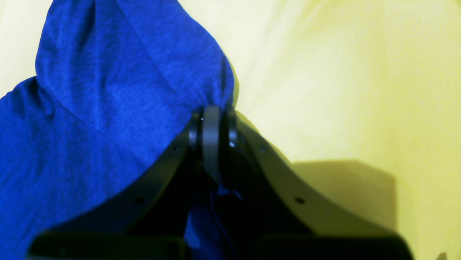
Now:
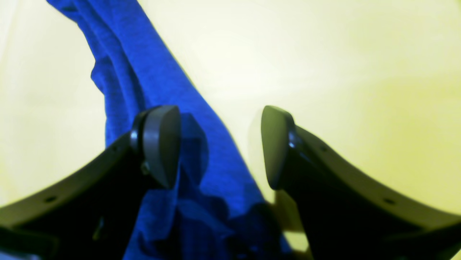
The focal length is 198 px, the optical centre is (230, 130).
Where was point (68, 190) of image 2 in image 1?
on the gripper
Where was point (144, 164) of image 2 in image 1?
on the gripper
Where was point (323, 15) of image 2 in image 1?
out of view
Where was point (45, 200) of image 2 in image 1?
on the gripper
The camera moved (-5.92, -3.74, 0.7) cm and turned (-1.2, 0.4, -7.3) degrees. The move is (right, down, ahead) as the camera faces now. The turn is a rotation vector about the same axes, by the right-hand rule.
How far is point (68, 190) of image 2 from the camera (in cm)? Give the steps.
Match in image 1: it moves with the camera, so can't triangulate
Estimated depth ~ 5.6 cm
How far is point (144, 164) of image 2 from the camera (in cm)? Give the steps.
Match in image 1: it moves with the camera, so can't triangulate
Estimated depth ~ 8.2 cm
